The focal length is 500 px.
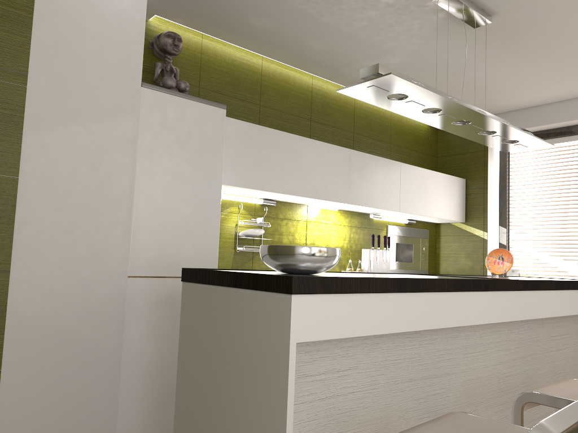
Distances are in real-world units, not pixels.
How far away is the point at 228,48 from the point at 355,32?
924 mm

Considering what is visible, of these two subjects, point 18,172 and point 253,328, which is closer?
point 253,328

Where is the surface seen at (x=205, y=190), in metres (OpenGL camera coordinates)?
(-0.48, 0.15, -2.86)

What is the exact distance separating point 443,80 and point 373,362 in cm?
275

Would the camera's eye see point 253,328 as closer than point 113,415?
Yes

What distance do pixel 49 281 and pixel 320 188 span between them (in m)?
1.96

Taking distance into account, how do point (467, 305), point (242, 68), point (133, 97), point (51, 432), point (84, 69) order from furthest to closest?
1. point (242, 68)
2. point (133, 97)
3. point (84, 69)
4. point (51, 432)
5. point (467, 305)

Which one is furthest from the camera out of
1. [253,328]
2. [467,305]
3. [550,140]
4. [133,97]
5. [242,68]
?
[550,140]

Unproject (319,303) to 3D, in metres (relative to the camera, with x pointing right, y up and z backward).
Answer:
(0.09, -0.27, -1.55)

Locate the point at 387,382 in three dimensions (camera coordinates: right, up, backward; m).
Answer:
(0.41, -0.69, -2.06)

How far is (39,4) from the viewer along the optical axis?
2314 millimetres

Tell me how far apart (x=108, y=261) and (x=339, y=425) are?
1.36 meters

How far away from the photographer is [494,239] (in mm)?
4866

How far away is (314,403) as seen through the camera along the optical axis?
1.79 meters

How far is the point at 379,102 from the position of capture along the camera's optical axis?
8.19 feet

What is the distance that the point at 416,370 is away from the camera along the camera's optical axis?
220 centimetres

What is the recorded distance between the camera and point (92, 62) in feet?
8.07

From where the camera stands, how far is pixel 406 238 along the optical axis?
15.9 feet

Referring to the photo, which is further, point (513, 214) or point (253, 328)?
point (513, 214)

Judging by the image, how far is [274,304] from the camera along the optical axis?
153 centimetres

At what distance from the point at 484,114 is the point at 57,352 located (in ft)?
7.93

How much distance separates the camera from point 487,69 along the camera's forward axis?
373 centimetres

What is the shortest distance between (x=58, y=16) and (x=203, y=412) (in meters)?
1.92
